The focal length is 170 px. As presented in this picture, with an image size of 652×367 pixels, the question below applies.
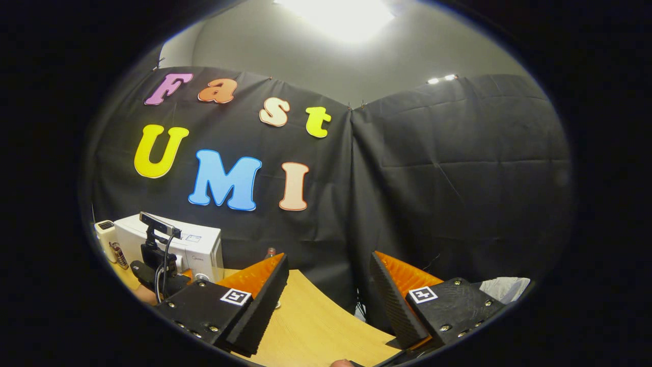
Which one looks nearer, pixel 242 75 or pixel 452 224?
pixel 452 224

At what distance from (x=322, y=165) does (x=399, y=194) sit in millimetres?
497

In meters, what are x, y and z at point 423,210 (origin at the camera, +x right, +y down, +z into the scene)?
(0.431, 0.121, 0.640)

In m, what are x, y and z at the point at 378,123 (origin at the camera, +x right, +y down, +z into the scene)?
(0.326, -0.461, 0.940)

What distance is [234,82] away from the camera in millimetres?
696

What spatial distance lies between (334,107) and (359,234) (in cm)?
103.9

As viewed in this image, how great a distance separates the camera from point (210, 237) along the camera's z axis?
1.536 ft

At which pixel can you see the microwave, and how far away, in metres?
[196, 246], 0.340 metres

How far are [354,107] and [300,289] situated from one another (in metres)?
1.486

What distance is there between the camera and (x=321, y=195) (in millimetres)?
974

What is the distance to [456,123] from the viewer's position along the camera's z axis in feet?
1.734

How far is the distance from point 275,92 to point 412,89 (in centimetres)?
87.4

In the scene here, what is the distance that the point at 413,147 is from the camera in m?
0.724

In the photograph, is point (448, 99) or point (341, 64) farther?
point (341, 64)

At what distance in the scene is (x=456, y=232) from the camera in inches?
19.88

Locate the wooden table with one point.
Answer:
(316, 326)

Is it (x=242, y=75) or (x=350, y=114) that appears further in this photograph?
(x=350, y=114)

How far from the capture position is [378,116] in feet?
3.115

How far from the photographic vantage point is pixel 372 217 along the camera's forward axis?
83.9cm
